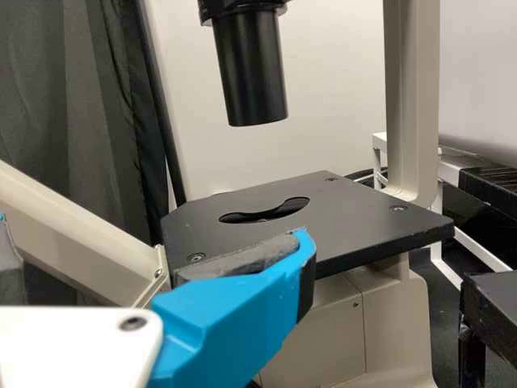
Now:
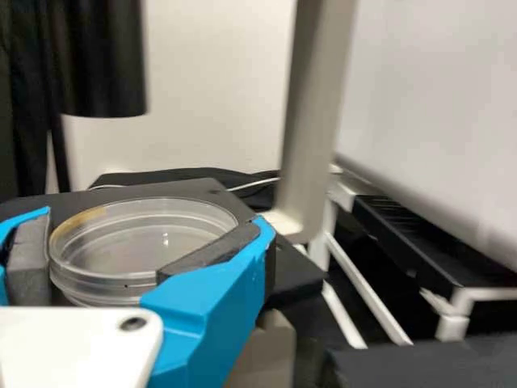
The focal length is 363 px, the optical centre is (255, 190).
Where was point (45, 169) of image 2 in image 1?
[165, 194]
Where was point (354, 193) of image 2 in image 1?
[460, 168]
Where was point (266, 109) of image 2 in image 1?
[350, 113]
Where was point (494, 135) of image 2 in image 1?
out of view
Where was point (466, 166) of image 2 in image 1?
out of view
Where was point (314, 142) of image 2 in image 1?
[420, 116]
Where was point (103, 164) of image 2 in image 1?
[210, 184]
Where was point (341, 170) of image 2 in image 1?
[442, 150]
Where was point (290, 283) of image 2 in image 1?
[421, 229]
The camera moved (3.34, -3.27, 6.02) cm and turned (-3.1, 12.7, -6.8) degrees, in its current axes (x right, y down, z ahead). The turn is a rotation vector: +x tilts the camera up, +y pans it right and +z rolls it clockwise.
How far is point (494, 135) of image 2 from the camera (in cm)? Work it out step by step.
Same point in image 1: out of view, so can't triangulate
Depth by eye: about 25.6 cm
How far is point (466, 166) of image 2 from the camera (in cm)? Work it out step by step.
Same point in image 1: out of view, so can't triangulate
Depth by eye: about 28.1 cm
